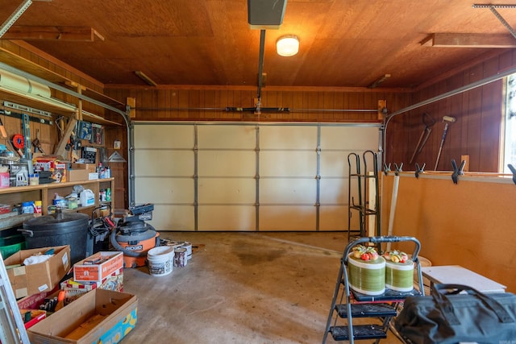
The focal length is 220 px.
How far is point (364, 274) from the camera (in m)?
1.238
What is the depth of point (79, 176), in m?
3.094
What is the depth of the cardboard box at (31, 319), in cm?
161.8
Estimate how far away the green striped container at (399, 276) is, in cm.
127.0
